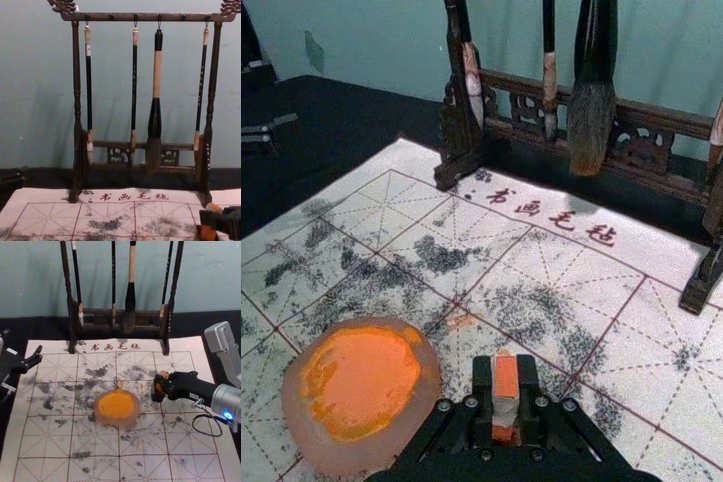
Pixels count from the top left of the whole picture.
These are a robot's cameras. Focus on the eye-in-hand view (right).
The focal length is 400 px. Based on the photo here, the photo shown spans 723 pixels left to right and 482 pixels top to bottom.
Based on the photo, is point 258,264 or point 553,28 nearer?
point 553,28

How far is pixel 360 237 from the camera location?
1.213 ft

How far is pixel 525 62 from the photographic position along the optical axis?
1.467 ft

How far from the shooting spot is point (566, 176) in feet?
1.274

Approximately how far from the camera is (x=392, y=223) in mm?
378

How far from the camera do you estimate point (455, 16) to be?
1.050 ft

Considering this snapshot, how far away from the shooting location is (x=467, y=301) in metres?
0.295

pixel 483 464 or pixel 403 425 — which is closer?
pixel 483 464

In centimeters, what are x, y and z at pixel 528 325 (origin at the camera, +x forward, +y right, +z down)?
(27.0, 3.2, 5.8)

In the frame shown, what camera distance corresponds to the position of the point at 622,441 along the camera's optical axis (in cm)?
20.7

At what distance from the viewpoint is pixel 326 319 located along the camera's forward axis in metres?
0.302

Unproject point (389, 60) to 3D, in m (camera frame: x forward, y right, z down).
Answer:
(0.598, -0.141, -0.275)

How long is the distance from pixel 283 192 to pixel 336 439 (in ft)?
1.052

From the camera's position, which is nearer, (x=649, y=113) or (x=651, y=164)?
(x=649, y=113)

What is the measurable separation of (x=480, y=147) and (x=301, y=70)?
57.9cm

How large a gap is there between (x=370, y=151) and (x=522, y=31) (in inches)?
8.92

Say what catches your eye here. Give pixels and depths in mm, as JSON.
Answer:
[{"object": "small orange-ended block", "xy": [506, 391], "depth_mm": 149}]

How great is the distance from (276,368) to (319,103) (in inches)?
19.63
